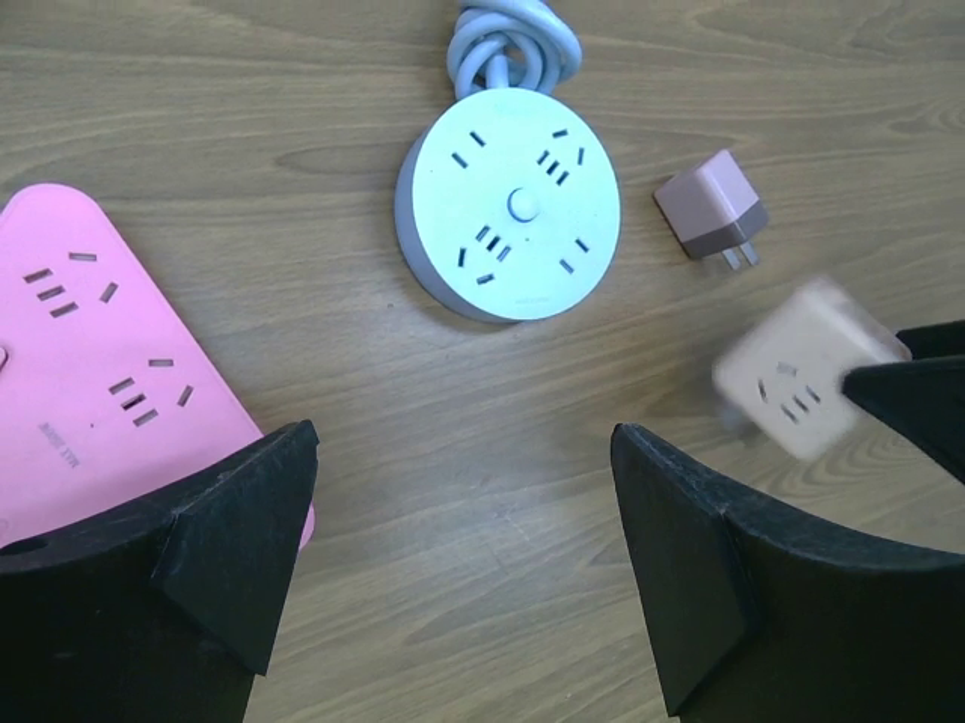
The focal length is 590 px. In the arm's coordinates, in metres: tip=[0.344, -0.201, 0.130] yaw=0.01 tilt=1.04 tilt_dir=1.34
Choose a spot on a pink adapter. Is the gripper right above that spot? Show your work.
Pink adapter: pixel (115, 405)
Spot straight below the gripper: (372, 432)
Offset right in the image: about -0.091 m
Offset up in the image: about 0.009 m
Image right, in the arm's axes = (cos(yaw), sin(yaw)) = (cos(0.01), sin(0.01)) = (1.000, 0.010)
Image up, in the arm's axes = (-sin(yaw), cos(yaw)) = (-0.010, 1.000)
Move = offset right * image right + offset up * image up = -0.091 * (1.000, 0.010) + 0.009 * (-0.010, 1.000) = (-0.091, 0.008) m
Goal = tip + move = (0.344, -0.201) + (-0.091, 0.008) = (0.253, -0.193) m
Distance to move = sqrt((-0.091)^2 + 0.008^2) = 0.091 m
Lined up (within 0.02 m)? 0.091 >= 0.02, so no
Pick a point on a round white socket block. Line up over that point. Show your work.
Round white socket block: pixel (507, 195)
Spot straight below the gripper: (372, 432)
Offset right in the image: about 0.050 m
Offset up in the image: about 0.101 m
Image right, in the arm's axes = (cos(yaw), sin(yaw)) = (cos(0.01), sin(0.01)) = (1.000, 0.010)
Image up, in the arm's axes = (-sin(yaw), cos(yaw)) = (-0.010, 1.000)
Move = offset right * image right + offset up * image up = 0.050 * (1.000, 0.010) + 0.101 * (-0.010, 1.000) = (0.049, 0.102) m
Goal = tip + move = (0.344, -0.201) + (0.049, 0.102) = (0.393, -0.099) m
Distance to move = sqrt(0.049^2 + 0.102^2) = 0.113 m
Lined up already (within 0.02 m)? 0.113 >= 0.02, so no
